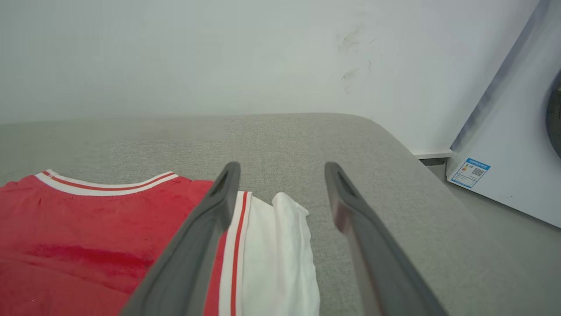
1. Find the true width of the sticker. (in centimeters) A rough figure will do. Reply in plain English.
My estimate is 11 centimeters.
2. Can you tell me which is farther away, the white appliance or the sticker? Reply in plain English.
The sticker sits farther back.
